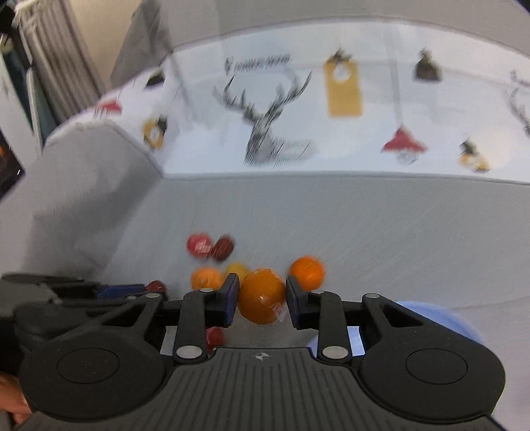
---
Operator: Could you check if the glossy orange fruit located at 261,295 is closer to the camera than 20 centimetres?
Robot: Yep.
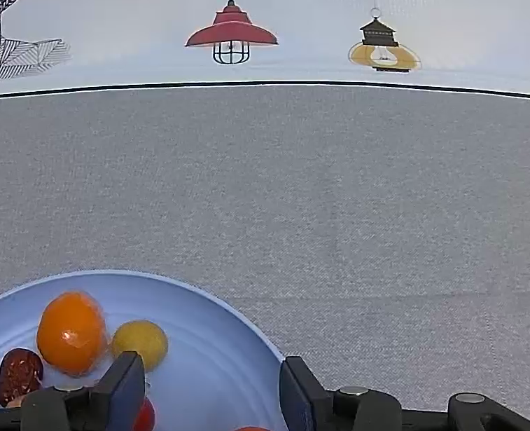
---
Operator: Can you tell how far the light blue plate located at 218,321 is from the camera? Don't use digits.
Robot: Twenty-five centimetres.
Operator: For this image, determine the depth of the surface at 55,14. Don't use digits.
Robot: Forty-six centimetres.
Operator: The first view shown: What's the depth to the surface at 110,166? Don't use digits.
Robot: Thirty-two centimetres.
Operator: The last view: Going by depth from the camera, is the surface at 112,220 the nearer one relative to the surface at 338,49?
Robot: Yep.
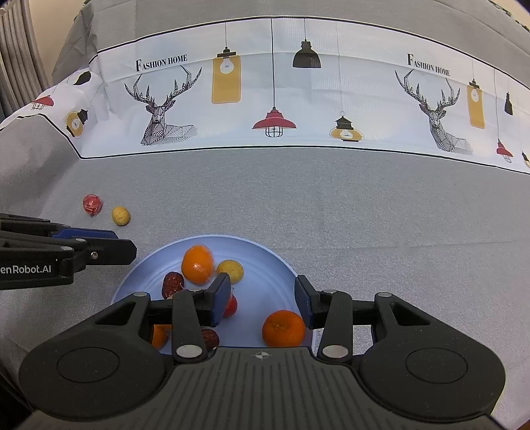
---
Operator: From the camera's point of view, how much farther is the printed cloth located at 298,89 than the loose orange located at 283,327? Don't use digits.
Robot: Twenty-five centimetres.
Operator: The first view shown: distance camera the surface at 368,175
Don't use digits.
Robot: Thirty-four centimetres.
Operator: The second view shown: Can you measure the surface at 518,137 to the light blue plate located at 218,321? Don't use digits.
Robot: Twenty-nine centimetres.
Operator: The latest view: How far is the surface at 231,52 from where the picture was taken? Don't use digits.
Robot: Forty-three centimetres.
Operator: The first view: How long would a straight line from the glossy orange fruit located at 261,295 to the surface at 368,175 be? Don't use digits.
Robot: Twenty-eight centimetres.
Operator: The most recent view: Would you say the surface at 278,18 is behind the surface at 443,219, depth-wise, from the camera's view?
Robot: Yep.
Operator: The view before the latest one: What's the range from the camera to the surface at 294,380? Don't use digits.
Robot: Twelve centimetres.
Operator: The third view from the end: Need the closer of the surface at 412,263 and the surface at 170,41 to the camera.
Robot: The surface at 412,263.
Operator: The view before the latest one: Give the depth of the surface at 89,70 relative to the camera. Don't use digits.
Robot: Forty-four centimetres.
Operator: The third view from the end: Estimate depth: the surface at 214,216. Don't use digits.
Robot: Thirty-five centimetres.
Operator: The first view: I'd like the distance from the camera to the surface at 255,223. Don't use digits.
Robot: Thirty-two centimetres.
